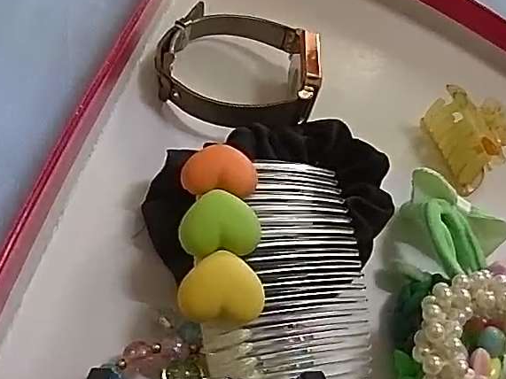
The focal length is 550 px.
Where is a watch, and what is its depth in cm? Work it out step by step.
Location: (298, 42)
Endpoints: (156, 49), (318, 91)
Size in the image = √((318 - 156)² + (91 - 49)²) = 167 px
True size ≈ 6.0 cm
Distance = focal length × true size / size in the image = 550 × 6.0 / 167 = 19.8 cm
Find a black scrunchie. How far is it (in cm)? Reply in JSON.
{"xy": [322, 142], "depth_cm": 18.0}
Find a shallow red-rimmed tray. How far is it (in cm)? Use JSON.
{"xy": [76, 282], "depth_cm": 14.8}
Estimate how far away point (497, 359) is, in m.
0.16
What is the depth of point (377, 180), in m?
0.18
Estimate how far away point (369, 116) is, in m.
0.22
